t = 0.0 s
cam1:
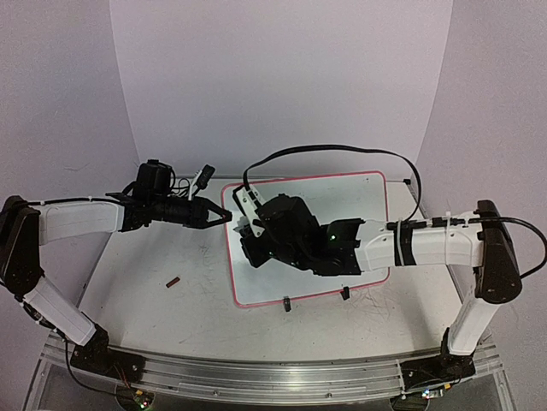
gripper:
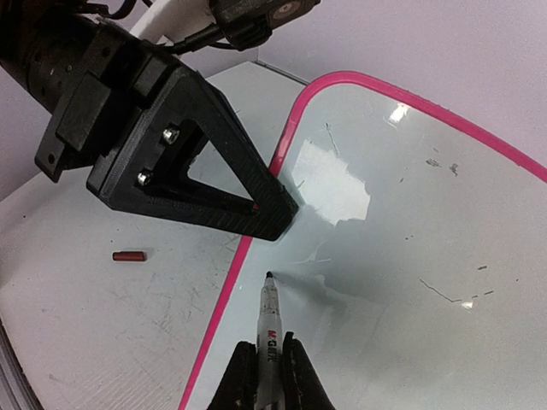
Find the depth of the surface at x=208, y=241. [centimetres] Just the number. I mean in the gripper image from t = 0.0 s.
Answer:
36
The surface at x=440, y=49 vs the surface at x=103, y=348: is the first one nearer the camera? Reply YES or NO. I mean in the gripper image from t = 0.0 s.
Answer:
NO
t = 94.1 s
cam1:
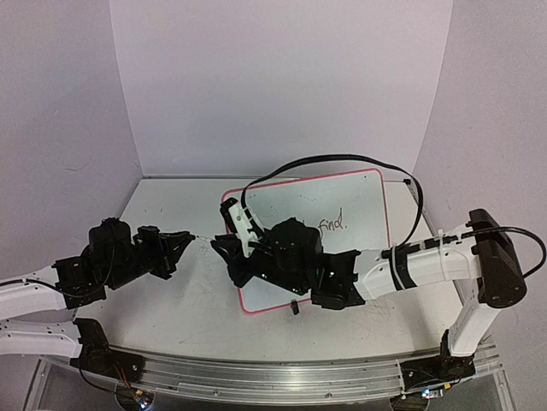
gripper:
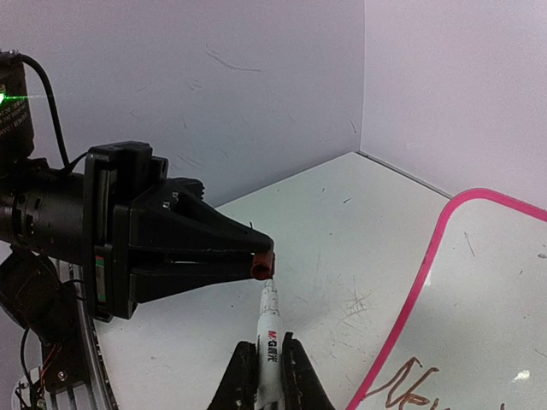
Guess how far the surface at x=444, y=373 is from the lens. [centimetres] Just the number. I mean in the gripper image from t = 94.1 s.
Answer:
13
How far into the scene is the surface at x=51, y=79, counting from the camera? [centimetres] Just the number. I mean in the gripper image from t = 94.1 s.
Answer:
34
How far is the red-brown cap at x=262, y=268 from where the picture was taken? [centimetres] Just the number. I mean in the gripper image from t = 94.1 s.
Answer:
16
